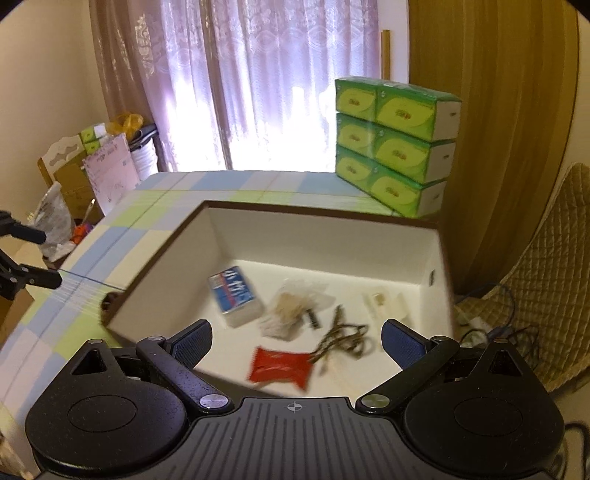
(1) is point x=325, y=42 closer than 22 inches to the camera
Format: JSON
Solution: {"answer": false}
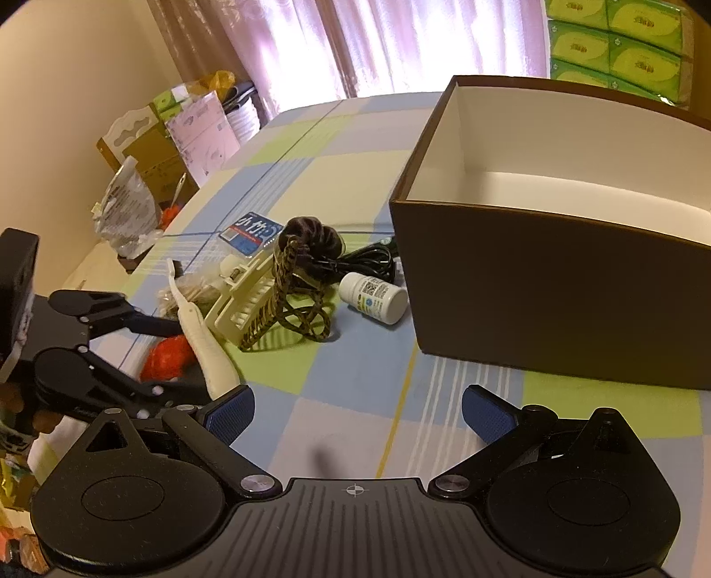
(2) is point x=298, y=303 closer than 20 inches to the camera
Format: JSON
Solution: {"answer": true}
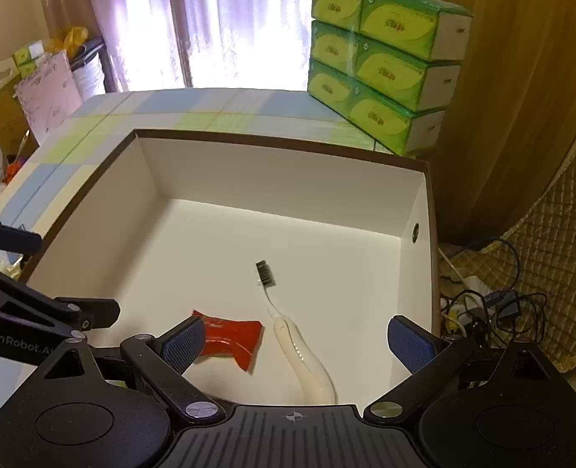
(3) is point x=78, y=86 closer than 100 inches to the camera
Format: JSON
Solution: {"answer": true}
